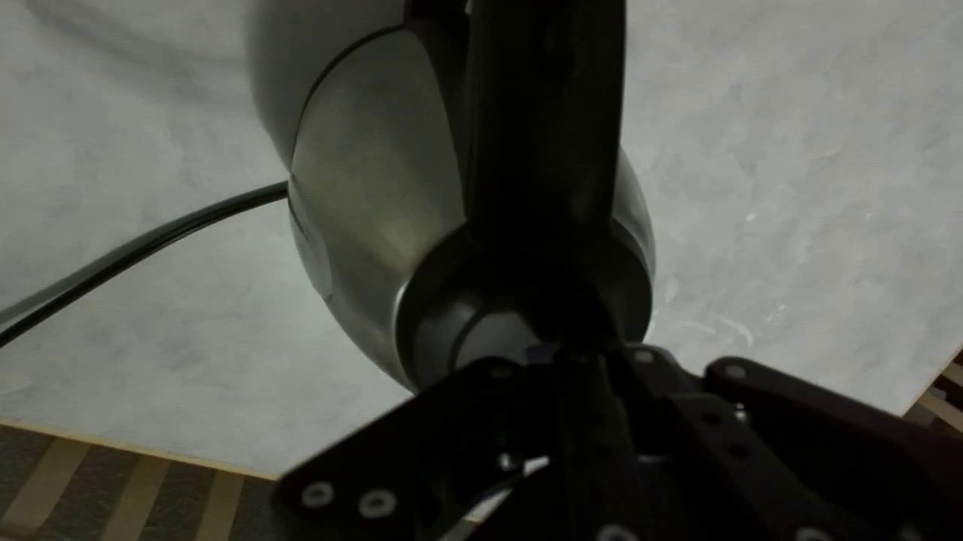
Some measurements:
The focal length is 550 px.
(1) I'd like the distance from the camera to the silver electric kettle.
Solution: approx. 16.1 cm
